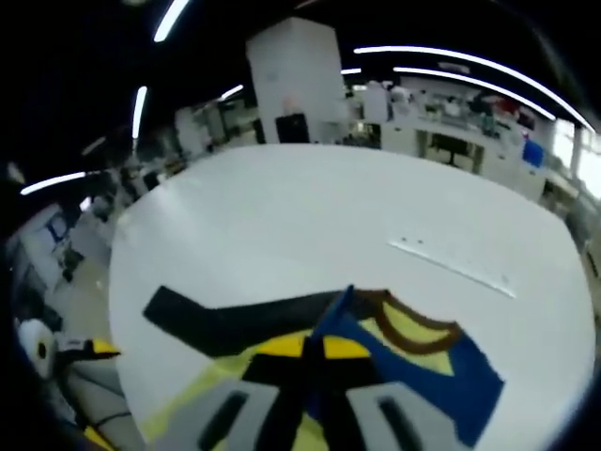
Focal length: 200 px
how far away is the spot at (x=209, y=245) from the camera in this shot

about 17.3in

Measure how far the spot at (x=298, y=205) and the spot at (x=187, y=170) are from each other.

about 50.4in

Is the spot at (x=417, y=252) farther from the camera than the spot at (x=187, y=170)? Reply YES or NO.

NO

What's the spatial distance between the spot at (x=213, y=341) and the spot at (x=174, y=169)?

about 211.9in

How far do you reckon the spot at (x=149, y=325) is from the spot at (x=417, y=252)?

about 21.3in

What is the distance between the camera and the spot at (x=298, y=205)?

about 20.5in

